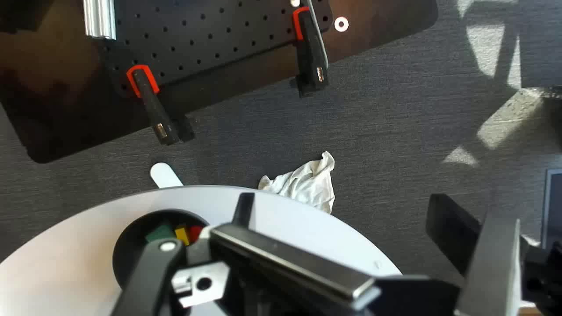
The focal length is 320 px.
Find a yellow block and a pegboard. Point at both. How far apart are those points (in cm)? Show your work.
Yellow block: pixel (180, 231), depth ≈ 53.6 cm
Pegboard: pixel (184, 36), depth ≈ 41.4 cm
Offset in the image plane ≈ 28.1 cm
Depth offset = 53.6 - 41.4 = 12.2 cm
Straight-line distance = √(offset in the image plane² + depth offset²) = √(28.1² + 12.2²) = 30.6 cm
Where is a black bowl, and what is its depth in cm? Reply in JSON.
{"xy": [131, 242], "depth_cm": 52.0}
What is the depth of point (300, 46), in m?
0.428
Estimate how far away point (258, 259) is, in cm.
9.6
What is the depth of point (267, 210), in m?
0.578
